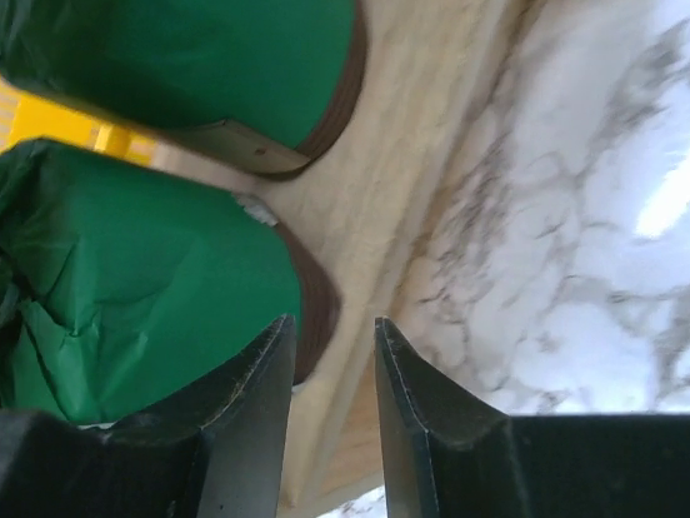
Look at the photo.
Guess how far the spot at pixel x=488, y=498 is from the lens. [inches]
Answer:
1.4 in or so.
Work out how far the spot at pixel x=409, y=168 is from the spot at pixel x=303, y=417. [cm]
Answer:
Approximately 12.3 cm.
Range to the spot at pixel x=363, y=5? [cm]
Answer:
It's 23.5 cm away.
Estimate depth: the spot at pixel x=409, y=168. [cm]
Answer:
21.0 cm, roughly.
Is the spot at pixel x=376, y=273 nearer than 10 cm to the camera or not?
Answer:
no
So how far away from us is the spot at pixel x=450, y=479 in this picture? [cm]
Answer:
Approximately 4.7 cm.
